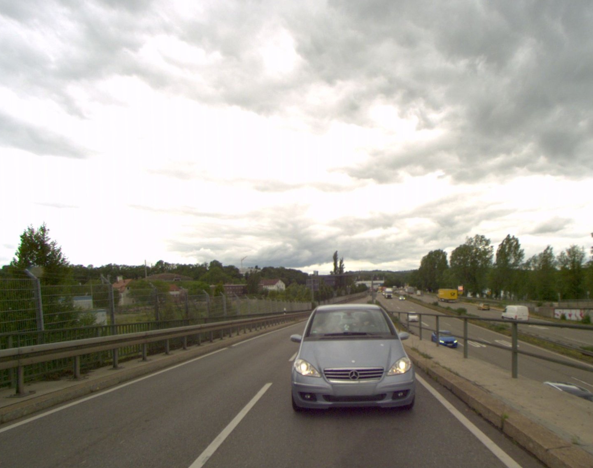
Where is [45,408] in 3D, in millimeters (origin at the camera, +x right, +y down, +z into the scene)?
(-4015, 2827, 6010)

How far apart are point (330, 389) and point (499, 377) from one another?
3.96 m

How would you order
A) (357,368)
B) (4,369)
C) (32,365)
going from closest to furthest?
(357,368) < (4,369) < (32,365)

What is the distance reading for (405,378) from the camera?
4785 millimetres

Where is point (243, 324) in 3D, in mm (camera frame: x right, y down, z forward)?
(-2797, 4919, 19961)

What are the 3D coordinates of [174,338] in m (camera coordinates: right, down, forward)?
(-3.81, 3.34, 11.77)

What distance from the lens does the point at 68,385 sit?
25.7 feet

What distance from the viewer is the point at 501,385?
5.79 m

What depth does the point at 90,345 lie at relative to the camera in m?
9.22

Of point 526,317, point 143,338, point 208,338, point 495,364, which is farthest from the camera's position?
point 526,317

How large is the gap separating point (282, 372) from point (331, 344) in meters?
4.10

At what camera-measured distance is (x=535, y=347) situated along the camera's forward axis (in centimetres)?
3189

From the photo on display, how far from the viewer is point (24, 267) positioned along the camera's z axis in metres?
11.6

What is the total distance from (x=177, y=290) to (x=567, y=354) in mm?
31479

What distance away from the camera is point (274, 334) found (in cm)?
2180

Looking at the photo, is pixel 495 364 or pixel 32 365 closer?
pixel 32 365

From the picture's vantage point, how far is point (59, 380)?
26.9ft

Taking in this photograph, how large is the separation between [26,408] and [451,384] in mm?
7128

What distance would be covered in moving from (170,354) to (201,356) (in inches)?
37.4

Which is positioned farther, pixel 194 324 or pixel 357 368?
pixel 194 324

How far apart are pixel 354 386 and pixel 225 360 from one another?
7.93 m

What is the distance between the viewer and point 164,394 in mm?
7218

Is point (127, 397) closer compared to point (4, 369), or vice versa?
point (4, 369)
